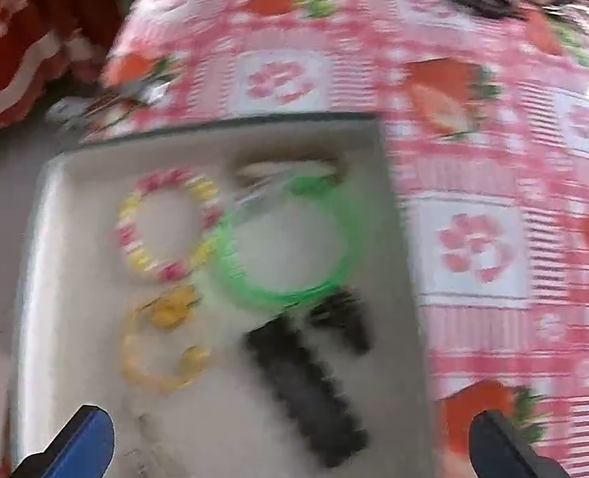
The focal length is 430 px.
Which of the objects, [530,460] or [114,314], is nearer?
[530,460]

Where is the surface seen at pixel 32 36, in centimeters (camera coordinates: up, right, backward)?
(46.3, -56.3, -72.5)

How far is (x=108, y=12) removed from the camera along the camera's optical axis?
75.8 centimetres

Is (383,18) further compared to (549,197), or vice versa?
(383,18)

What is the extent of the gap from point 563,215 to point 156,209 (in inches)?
10.54

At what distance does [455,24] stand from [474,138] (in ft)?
0.446

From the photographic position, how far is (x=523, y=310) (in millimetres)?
225

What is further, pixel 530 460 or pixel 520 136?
pixel 520 136

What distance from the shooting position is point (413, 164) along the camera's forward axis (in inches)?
10.51

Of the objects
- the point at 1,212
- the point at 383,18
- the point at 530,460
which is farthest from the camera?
the point at 1,212

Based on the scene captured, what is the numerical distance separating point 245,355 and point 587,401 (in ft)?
0.685

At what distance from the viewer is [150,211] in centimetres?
25.0

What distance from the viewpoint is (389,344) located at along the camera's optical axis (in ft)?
0.703

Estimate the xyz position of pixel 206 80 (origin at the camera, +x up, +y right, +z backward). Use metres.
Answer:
(0.123, -0.066, -0.305)

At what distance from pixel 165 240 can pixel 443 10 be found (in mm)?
317

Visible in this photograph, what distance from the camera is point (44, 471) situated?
67 millimetres

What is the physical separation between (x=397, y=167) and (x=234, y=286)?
12.9 centimetres

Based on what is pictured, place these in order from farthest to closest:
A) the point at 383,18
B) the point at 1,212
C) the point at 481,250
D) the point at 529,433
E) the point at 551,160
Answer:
1. the point at 1,212
2. the point at 383,18
3. the point at 551,160
4. the point at 481,250
5. the point at 529,433

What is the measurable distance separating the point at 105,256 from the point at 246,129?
11.4 centimetres

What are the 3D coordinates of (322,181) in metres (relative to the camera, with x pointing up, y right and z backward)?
(0.034, 0.016, -0.250)

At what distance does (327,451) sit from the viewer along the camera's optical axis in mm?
188

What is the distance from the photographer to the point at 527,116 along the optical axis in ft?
0.934

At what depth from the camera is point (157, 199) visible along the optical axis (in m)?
0.253
